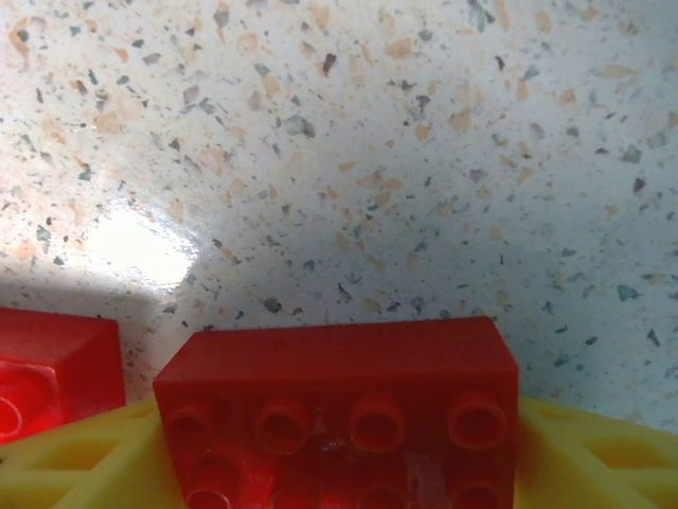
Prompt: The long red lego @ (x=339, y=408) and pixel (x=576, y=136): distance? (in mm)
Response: approx. 63 mm

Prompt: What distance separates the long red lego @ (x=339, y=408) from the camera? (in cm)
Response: approx. 7.1 cm

